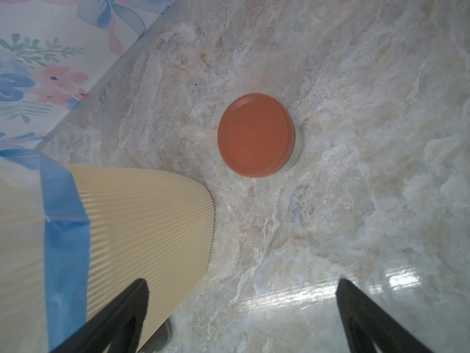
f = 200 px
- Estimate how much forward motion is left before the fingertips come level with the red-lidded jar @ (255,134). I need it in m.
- 0.142m
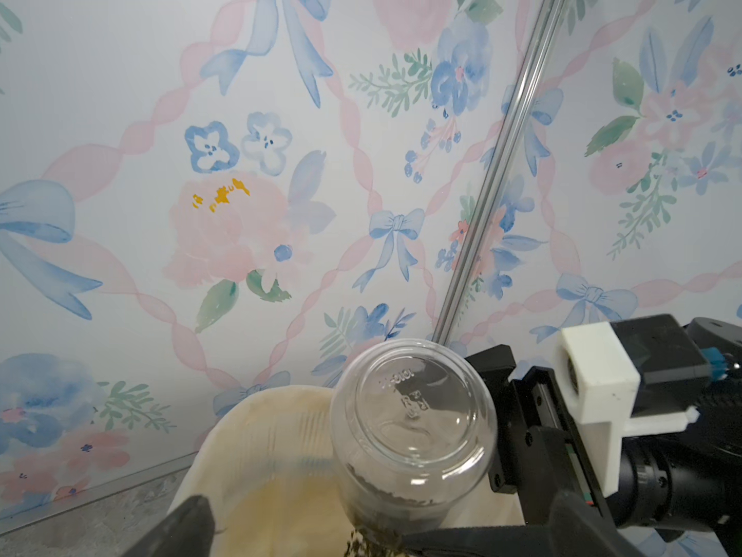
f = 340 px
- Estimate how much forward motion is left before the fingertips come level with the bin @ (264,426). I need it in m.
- 0.174m
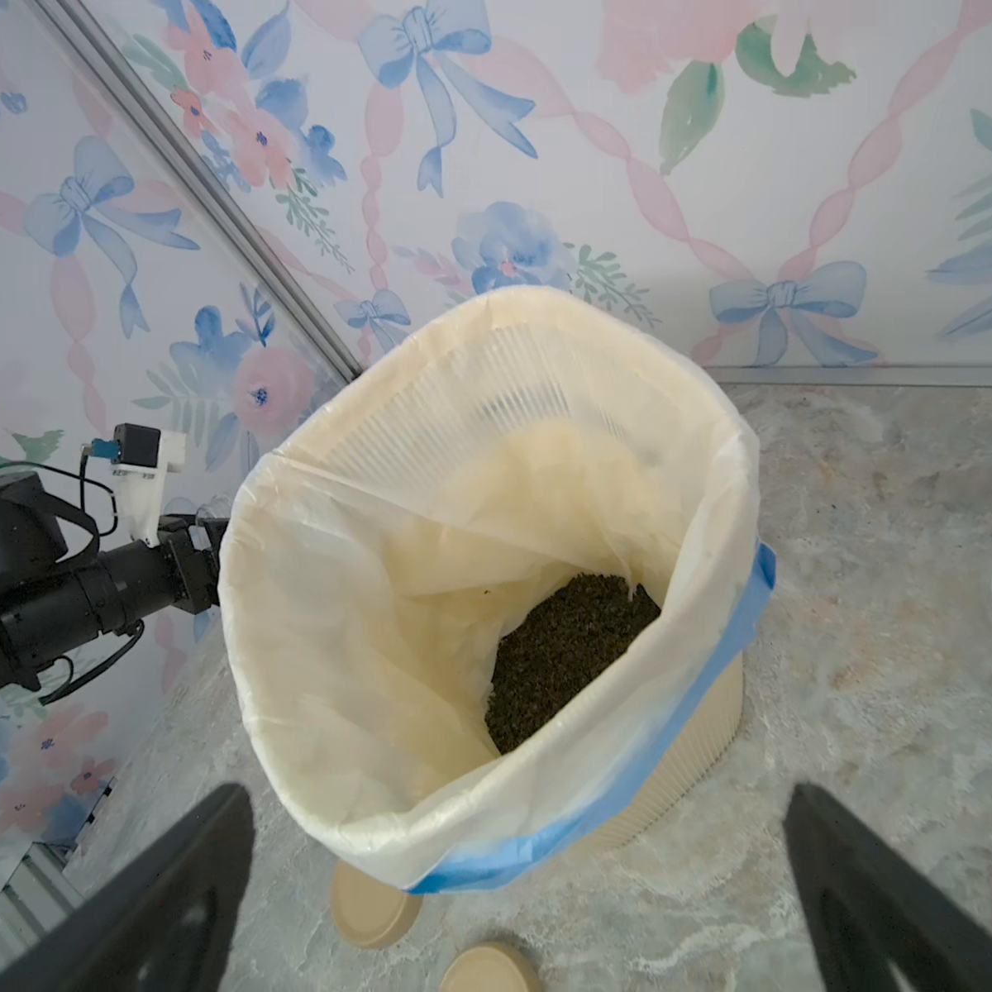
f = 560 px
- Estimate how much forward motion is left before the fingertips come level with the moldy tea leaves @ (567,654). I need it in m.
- 0.315m
